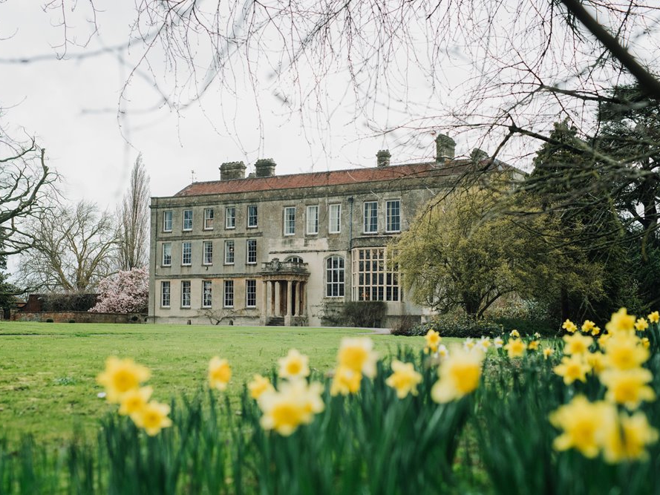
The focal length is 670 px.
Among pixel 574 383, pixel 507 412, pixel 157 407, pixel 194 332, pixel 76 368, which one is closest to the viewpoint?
pixel 157 407

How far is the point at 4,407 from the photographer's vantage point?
503 centimetres

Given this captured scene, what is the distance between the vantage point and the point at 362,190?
36769 mm

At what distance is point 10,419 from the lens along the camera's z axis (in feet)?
14.6

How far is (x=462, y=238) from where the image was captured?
20.1 metres

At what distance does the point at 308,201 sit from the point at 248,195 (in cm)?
420

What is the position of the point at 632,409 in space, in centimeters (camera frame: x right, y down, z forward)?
(98, 52, 219)

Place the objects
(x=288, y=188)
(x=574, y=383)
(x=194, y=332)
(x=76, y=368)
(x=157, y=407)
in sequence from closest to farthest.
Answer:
(x=157, y=407) < (x=574, y=383) < (x=76, y=368) < (x=194, y=332) < (x=288, y=188)

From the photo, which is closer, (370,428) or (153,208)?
(370,428)

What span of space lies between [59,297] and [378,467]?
154 ft

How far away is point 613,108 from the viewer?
455cm

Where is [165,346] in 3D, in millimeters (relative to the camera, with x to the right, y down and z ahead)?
(-3171, 1899, 12830)

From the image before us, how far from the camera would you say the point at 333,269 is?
1490 inches

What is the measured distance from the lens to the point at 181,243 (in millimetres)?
43229

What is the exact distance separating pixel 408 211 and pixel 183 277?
15745 millimetres

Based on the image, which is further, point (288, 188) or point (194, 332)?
point (288, 188)

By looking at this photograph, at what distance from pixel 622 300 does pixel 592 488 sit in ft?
71.3

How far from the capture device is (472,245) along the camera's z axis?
2119 centimetres

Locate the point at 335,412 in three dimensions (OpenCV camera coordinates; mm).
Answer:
(21, 587, 2380)

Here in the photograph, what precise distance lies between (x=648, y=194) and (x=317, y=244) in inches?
1227

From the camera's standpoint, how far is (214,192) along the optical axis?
42.9 m

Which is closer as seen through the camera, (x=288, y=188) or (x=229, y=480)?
(x=229, y=480)

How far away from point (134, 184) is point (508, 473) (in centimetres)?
4855
